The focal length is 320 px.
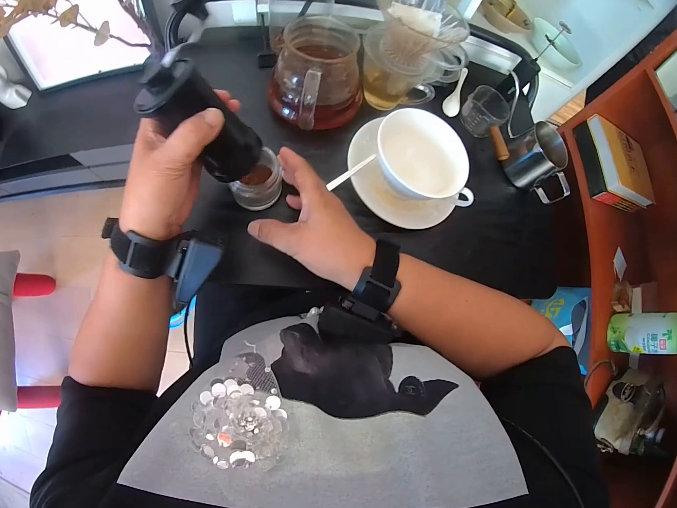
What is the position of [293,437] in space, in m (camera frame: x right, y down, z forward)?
(-0.023, 0.113, 0.172)

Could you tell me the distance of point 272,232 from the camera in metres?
0.278

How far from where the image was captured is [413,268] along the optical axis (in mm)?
266

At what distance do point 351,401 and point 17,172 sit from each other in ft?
4.093

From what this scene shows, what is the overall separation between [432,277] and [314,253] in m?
0.103

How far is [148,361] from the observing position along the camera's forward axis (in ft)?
0.825

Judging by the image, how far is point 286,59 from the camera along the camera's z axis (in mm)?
288

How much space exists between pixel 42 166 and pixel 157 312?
3.102 feet

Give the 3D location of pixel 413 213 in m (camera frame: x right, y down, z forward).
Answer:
(0.088, -0.047, 0.360)

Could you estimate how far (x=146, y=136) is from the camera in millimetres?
196

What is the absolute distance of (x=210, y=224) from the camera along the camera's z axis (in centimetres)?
38.7

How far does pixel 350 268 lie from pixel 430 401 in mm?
125

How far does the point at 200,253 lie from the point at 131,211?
0.064 m

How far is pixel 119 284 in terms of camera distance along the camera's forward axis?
213mm

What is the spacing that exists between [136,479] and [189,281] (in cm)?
16.7

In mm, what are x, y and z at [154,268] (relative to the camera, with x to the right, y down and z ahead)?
(-145, 11, 223)

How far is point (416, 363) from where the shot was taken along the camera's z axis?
8.65 inches

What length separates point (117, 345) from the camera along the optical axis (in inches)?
8.63
